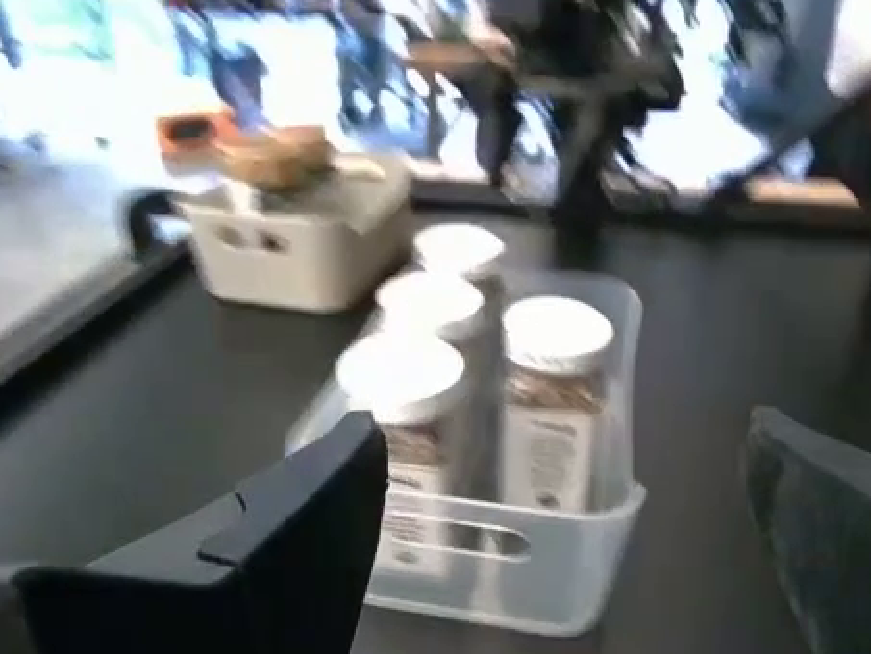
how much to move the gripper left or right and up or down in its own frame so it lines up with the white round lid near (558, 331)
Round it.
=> It's 1 cm to the right and 4 cm down in the gripper's frame.
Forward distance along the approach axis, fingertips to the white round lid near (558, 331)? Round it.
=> Close to 17 cm.
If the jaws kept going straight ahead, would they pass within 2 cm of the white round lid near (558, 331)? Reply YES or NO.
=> NO.
